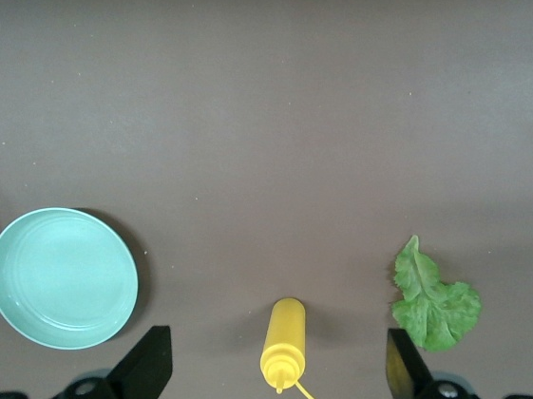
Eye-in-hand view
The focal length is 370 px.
Q: To tow the yellow bottle at 281,362 farther from the leaf, which way should the robot drag it, left or right?
Options: left | right
A: left
Q: If a tracker's offset is estimated x minus true x (rightward positive), and it put the estimate on the yellow bottle at 281,362 when the truth was the leaf, is the offset positive or negative?
Options: negative | positive
A: negative
